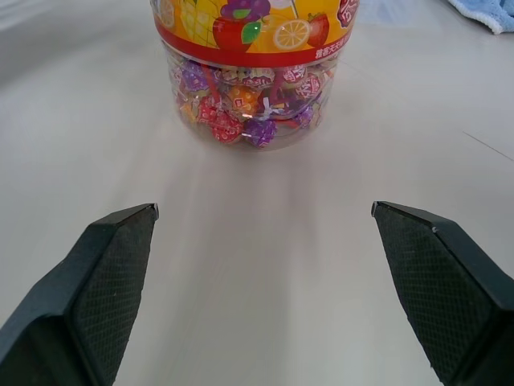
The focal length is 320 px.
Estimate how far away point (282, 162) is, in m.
0.226
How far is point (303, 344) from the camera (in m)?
0.148
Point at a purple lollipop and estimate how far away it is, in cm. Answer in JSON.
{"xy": [259, 132], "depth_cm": 21.4}
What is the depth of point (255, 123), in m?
0.210
